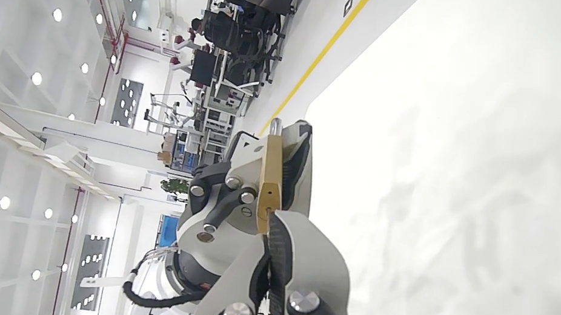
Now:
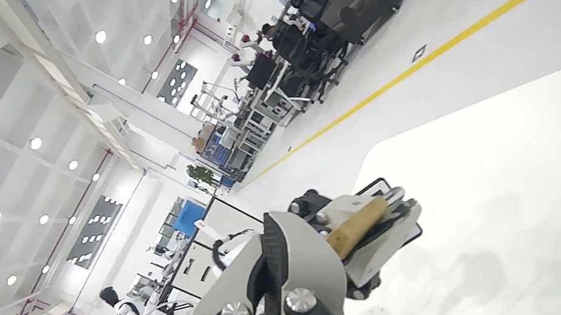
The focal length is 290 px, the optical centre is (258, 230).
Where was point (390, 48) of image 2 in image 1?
[321, 9]
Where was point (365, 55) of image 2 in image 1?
[299, 23]
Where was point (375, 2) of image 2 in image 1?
out of view
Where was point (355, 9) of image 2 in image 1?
out of view
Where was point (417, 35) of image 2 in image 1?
out of view
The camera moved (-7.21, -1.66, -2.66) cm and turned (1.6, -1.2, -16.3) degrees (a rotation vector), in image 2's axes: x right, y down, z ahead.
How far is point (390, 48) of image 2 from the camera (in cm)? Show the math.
Same point in image 1: (321, 9)
Lens distortion: too large to triangulate
Estimated depth ≈ 285.4 cm
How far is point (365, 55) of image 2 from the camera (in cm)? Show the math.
Same point in image 1: (299, 23)
Lens distortion: small
With the camera's turn undone = (299, 23) rotated by (-1.6, 1.2, 16.3) degrees = (359, 54)
Shift in x = 359 − 365 = -6 px, too small to triangulate
Estimated depth ≈ 349.2 cm
